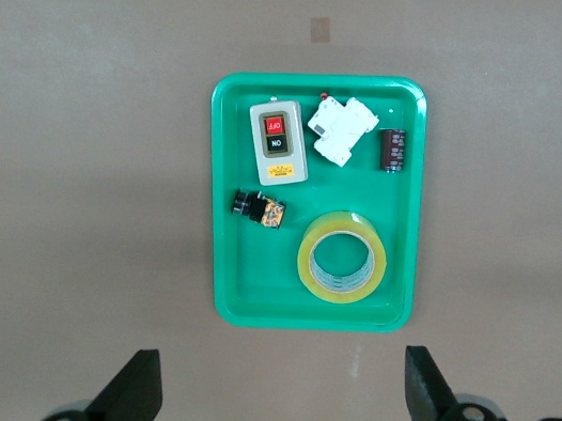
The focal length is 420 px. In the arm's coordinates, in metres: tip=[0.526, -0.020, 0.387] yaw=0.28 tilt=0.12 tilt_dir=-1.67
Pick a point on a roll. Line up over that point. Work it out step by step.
Roll: pixel (354, 287)
Going straight down, the gripper lands at: (316, 187)
Error right in the picture ≈ 0.047 m
Error up in the picture ≈ -0.123 m
Picture right, in the arm's axes = (cos(yaw), sin(yaw)) = (cos(0.28), sin(0.28)) = (0.961, 0.276)
Picture up, in the arm's axes = (-sin(yaw), cos(yaw)) = (-0.276, 0.961)
Move = error right * picture right + error up * picture up = 0.047 * (0.961, 0.276) + (-0.123) * (-0.276, 0.961) = (0.079, -0.105) m
New position = tip + move = (0.526, -0.020) + (0.079, -0.105) = (0.605, -0.125) m
Length of the move = sqrt(0.079^2 + (-0.105)^2) = 0.131 m
Lined up to begin with (within 0.02 m)? 0.131 >= 0.02, so no
